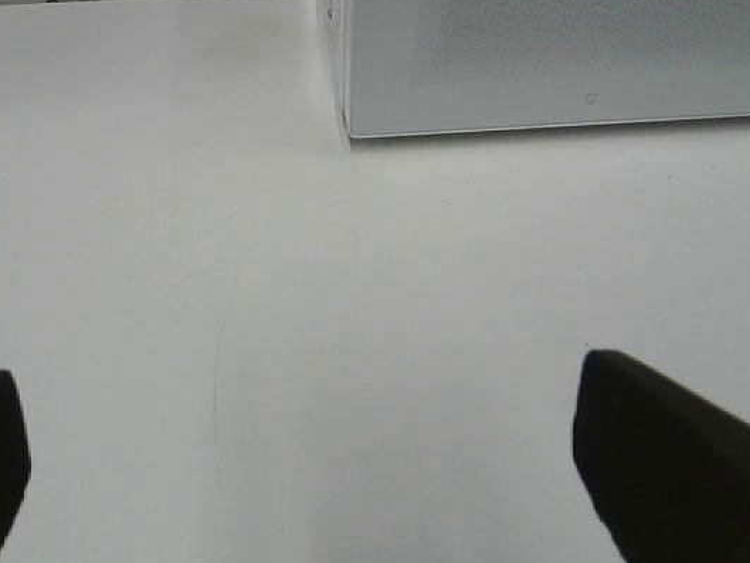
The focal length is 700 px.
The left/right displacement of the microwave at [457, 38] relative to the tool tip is 4.4 inches right.
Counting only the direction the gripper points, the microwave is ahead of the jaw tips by 15.5 inches.
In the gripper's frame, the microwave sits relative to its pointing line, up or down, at 1.6 inches up.
